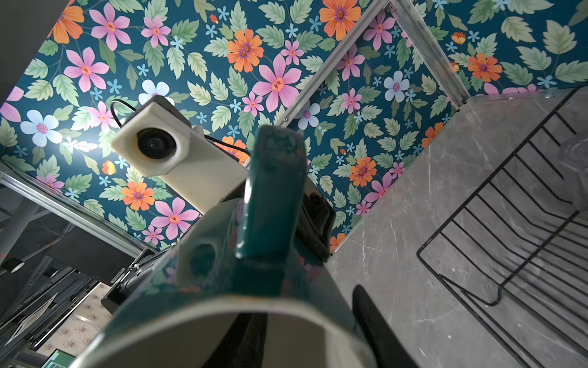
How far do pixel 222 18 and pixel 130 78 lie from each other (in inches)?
11.42

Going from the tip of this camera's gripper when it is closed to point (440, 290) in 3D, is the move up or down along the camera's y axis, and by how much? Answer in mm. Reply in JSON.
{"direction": "down", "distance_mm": 143}

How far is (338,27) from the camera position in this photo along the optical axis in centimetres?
56.9

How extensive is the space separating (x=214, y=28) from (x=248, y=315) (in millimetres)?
658

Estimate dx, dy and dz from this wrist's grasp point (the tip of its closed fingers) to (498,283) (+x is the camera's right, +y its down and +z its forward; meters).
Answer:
(0.298, 0.100, 0.220)

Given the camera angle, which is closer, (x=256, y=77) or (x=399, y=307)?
(x=399, y=307)

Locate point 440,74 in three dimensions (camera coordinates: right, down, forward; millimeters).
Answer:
(411, -294, 619)

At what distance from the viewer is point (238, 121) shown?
61.4 centimetres

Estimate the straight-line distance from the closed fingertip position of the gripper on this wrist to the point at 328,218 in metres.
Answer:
0.064

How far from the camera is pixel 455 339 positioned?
32.8 cm

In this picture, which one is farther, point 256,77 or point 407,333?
point 256,77

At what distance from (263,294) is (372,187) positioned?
709 millimetres

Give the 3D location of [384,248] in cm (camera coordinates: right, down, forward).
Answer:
(21.2, 17.0, 54.0)

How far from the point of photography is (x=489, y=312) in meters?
0.315

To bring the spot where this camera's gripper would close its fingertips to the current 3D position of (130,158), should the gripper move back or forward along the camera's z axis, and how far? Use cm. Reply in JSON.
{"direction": "forward", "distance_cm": 3.6}

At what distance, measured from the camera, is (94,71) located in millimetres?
539

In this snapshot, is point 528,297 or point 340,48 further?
point 340,48

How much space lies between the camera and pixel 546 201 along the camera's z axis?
1.110 ft

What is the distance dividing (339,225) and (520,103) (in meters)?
0.568

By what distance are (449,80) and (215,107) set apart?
0.698 metres

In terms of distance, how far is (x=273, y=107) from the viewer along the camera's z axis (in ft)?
2.009

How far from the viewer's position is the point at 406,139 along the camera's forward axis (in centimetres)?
68.6

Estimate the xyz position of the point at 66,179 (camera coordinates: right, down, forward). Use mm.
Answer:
(-699, 2, 604)

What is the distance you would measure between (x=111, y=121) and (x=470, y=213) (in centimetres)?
92.0

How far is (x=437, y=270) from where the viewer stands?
0.410m

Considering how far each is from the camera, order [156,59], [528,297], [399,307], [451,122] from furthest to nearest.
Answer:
[451,122], [156,59], [399,307], [528,297]

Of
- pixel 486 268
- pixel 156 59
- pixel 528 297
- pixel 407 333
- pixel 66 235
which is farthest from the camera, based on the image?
pixel 66 235
